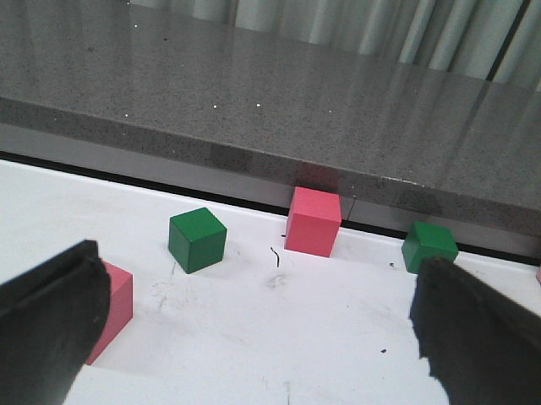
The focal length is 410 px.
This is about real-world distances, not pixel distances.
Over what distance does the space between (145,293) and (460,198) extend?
0.405 metres

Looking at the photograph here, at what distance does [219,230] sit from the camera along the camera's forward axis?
464 mm

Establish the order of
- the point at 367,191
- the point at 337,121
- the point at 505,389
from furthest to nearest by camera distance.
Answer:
the point at 337,121 → the point at 367,191 → the point at 505,389

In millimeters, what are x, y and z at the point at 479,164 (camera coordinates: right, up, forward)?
(314, 30, 629)

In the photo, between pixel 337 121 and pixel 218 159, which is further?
pixel 337 121

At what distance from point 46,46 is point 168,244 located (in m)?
0.452

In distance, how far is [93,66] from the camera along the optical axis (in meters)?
0.672

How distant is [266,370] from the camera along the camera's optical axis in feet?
1.270

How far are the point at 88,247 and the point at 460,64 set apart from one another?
46.27 inches

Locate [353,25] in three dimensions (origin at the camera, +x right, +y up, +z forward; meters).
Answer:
(0.209, 0.401, 1.057)

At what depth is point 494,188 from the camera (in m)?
0.573

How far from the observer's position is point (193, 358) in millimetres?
385

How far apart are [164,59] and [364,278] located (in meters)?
0.527

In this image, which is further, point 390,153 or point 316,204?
point 390,153

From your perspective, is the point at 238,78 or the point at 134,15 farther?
the point at 134,15

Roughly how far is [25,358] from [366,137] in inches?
23.87

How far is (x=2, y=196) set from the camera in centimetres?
52.1

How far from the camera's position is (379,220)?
583 millimetres

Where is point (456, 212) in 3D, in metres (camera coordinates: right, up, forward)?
(0.247, -0.038, 0.558)

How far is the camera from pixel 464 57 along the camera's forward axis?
3.517 ft

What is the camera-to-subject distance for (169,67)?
73.0 centimetres

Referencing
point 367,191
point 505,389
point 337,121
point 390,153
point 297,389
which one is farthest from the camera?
point 337,121
